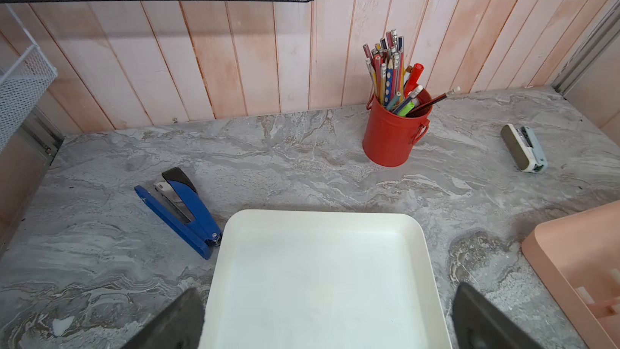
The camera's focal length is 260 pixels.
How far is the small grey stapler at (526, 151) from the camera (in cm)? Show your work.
Actual size ≈ 9.8 cm
Edges: (512, 124), (538, 172)
Size in pixels = √((538 - 512)² + (172 - 124)²) = 55 px
Distance = focal length · actual size / size in pixels = 260 · 9.8 / 55 = 46.3 cm
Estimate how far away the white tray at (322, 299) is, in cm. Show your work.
Actual size ≈ 27.1 cm
Edges: (210, 291), (437, 291)
Size in pixels = 437 - 210 = 227 px
Distance = focal length · actual size / size in pixels = 260 · 27.1 / 227 = 31.0 cm
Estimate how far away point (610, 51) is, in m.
0.58
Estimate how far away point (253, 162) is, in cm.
44.6
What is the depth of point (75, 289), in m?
0.31
